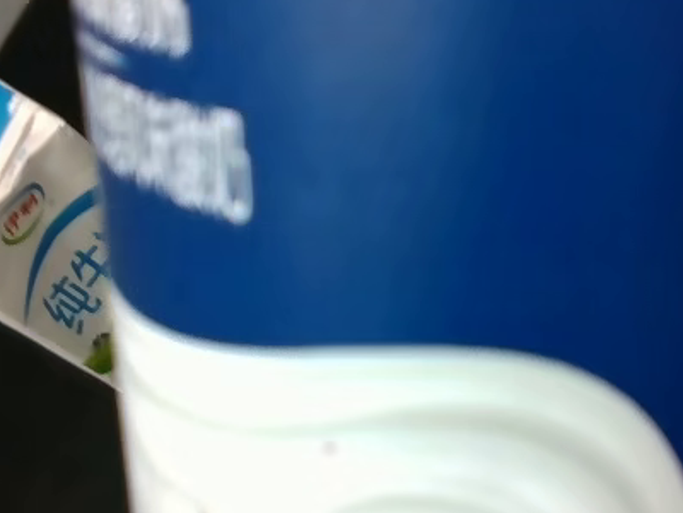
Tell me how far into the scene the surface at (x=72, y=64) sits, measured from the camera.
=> 0.517 meters.
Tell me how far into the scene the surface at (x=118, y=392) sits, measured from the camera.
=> 0.426 meters.
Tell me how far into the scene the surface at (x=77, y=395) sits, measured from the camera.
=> 0.433 meters.
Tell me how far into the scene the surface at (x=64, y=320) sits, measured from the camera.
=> 0.387 meters.
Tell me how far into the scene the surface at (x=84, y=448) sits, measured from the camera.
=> 0.421 meters.
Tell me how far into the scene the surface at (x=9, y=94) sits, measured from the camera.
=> 0.345 meters.
